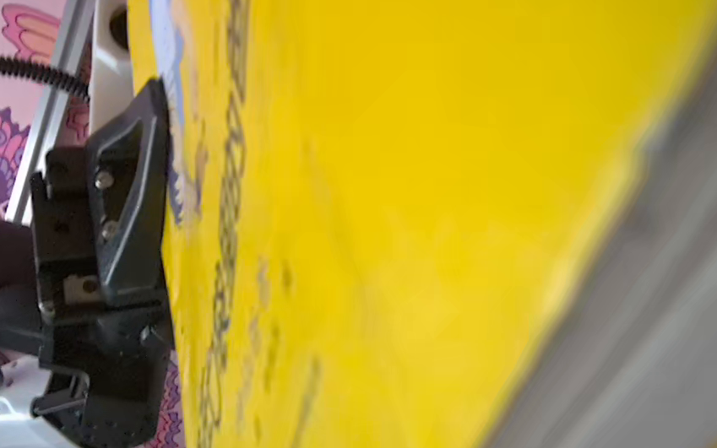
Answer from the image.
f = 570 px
| 3D dist the spot at column 87, row 442 to the spot at column 177, row 213 (m) | 0.25 |
| the spot at column 87, row 442 depth estimate (m) | 0.34 |
| viewer distance to the spot at column 24, row 294 (m) | 0.27 |
| farther of the spot at column 151, row 181 and the spot at column 63, row 28 | spot at column 63, row 28 |
| the spot at column 133, row 198 distance from viewpoint (m) | 0.19 |
| the spot at column 177, row 213 z distance from camera (m) | 0.15 |
| the spot at column 402, row 77 camera depth (m) | 0.04 |
| point-to-point distance the spot at column 151, row 181–the spot at column 63, row 28 (m) | 0.51 |
